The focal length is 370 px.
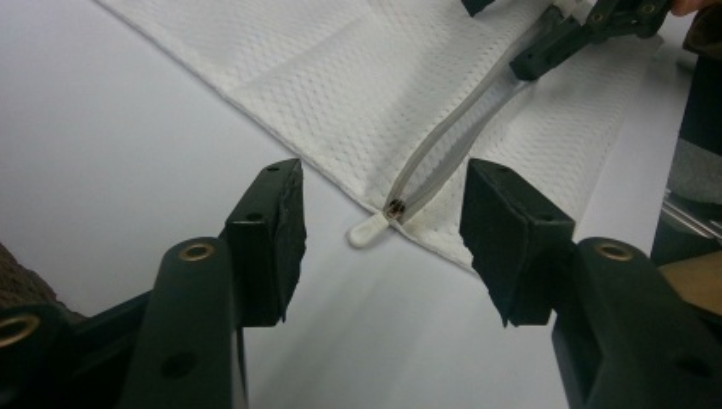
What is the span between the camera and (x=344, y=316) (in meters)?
0.156

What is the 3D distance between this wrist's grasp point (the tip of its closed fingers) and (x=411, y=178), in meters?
0.095

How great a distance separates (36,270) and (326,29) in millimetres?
205

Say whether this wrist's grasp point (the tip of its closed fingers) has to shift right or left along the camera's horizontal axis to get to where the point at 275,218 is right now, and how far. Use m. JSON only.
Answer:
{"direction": "left", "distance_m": 0.023}

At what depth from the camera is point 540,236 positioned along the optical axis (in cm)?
7.7

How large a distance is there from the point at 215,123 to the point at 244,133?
0.054 ft

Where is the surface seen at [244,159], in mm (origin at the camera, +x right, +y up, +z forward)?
(-59, 23, 187)

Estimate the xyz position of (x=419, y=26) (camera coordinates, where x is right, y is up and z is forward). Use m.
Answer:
(0.043, 0.130, 0.268)

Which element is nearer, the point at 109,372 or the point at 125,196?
the point at 109,372

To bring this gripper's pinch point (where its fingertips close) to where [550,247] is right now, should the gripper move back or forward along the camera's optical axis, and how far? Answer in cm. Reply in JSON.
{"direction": "back", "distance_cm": 3.0}

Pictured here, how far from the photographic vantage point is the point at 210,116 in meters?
0.196

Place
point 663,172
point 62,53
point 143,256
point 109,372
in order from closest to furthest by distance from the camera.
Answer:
point 109,372 → point 143,256 → point 62,53 → point 663,172

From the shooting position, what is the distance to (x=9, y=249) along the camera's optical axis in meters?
0.145

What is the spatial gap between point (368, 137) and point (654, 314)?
0.164m

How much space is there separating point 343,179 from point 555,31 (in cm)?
16.7

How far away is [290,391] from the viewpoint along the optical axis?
138mm

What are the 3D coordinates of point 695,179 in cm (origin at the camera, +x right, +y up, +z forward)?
(106.2, 7.9, 116.5)

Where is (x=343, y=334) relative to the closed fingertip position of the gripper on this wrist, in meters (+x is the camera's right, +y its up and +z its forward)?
(-0.012, -0.058, 0.044)

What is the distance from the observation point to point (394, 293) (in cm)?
16.5

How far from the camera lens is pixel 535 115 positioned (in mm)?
243

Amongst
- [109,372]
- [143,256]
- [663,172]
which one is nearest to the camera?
[109,372]

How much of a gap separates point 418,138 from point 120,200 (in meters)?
0.153

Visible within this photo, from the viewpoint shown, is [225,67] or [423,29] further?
[423,29]

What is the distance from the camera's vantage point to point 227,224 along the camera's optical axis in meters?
0.075

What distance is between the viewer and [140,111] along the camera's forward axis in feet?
0.623

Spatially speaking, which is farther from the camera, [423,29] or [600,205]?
[423,29]

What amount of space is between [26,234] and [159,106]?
0.273ft
